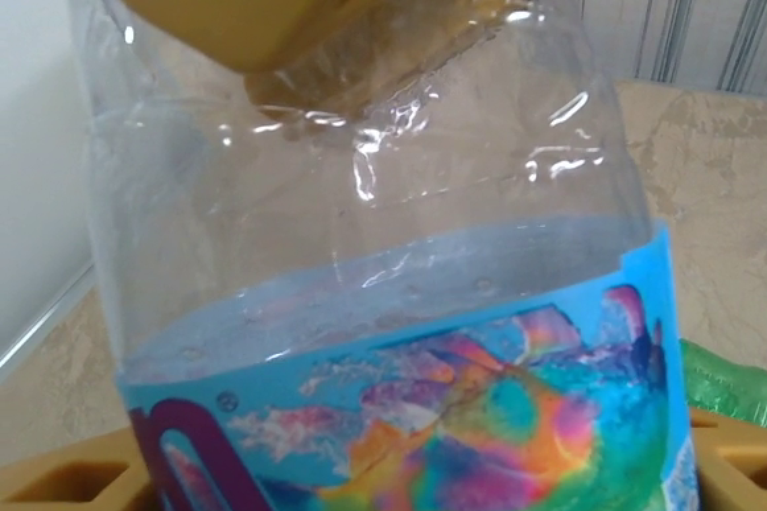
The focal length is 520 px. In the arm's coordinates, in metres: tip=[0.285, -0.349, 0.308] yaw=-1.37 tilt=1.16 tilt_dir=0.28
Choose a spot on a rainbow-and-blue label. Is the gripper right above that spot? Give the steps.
Rainbow-and-blue label: at (396, 369)
Spot straight below the gripper: (421, 422)
Offset right in the picture: about 0.005 m (measured in the arm's xy plane; from this camera angle, the point appears left of the landing spot)
Offset up in the picture: about -0.010 m (measured in the arm's xy plane; from this camera angle, the point appears above the landing spot)
Picture right, in the arm's axes = (cos(yaw), sin(yaw)) = (cos(-1.37), sin(-1.37)) = (0.199, -0.980)
Picture up, in the arm's axes = (-sin(yaw), cos(yaw)) = (0.980, 0.199)
Move = offset right * picture right + offset up * picture up = 0.005 * (0.199, -0.980) + (-0.010) * (0.980, 0.199) = (-0.009, -0.007) m
Target = tip + move = (0.285, -0.349) + (-0.009, -0.007) = (0.276, -0.356) m
Length of the move = sqrt((-0.009)^2 + (-0.007)^2) = 0.011 m
Lined up (within 0.02 m)? 0.011 < 0.02, so yes
